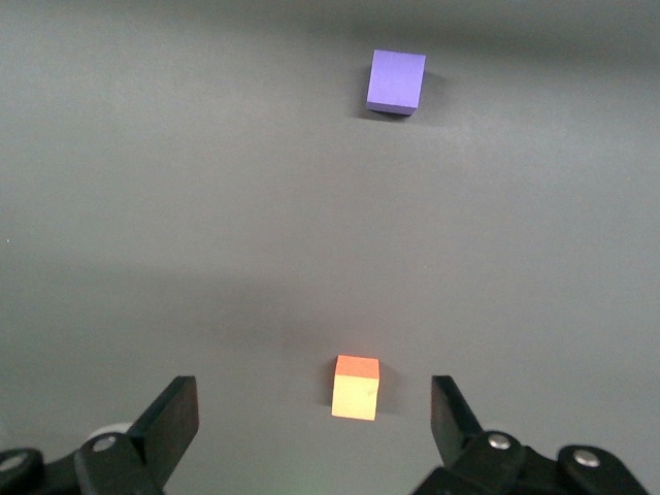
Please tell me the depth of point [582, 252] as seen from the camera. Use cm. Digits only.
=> 54.3
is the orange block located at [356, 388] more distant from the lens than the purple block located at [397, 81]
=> Yes.
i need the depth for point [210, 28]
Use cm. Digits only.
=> 53.3
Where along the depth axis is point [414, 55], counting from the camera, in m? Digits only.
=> 0.467
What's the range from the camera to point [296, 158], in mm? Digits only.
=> 553
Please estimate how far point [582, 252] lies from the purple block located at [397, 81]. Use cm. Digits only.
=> 34.1
